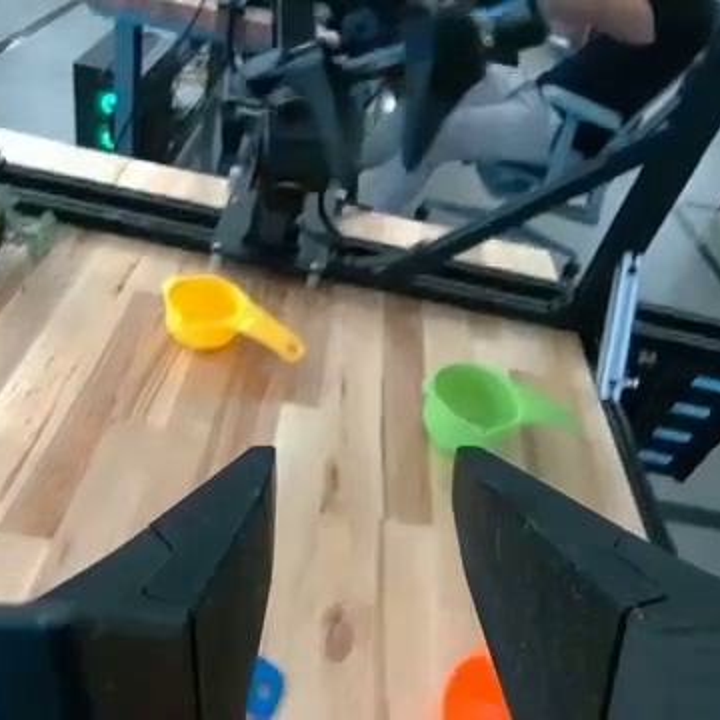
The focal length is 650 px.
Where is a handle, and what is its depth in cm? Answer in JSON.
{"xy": [263, 329], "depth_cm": 57.8}
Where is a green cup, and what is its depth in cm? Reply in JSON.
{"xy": [481, 403], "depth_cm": 57.2}
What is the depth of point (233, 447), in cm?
52.0
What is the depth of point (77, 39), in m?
3.61
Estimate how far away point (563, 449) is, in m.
0.59
